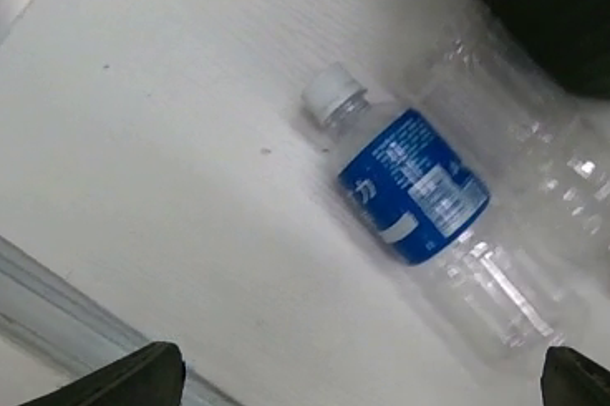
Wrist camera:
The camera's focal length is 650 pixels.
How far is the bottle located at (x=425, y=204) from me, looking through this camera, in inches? Looks like 13.7 in.
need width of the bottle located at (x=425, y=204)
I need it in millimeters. Just about 63 mm.
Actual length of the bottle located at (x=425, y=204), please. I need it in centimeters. 21.7 cm or so.
